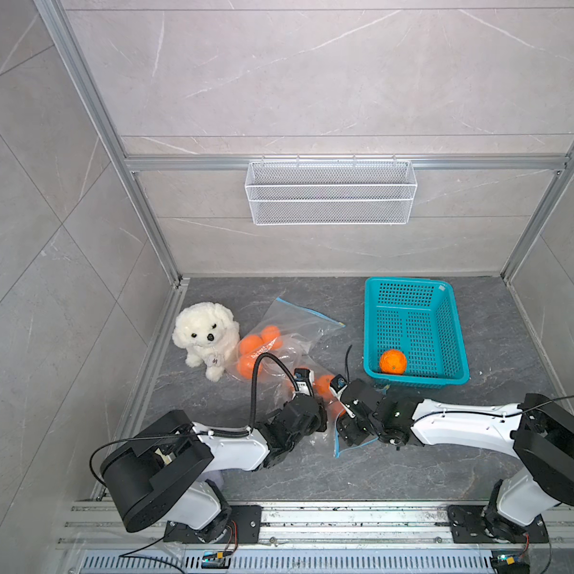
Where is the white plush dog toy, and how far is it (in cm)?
(209, 332), 86.2 cm
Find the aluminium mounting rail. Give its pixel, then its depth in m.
(405, 525), 0.762 m
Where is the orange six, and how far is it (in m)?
(268, 333), 1.005 m
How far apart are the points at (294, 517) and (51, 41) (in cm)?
111.9
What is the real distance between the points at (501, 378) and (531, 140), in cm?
64.2
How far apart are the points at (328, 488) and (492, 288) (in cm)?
84.4
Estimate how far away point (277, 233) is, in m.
1.14
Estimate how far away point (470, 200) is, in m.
1.04
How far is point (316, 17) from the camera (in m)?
0.71
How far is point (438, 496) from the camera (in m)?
0.79
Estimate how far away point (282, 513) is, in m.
0.77
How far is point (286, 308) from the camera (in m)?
1.12
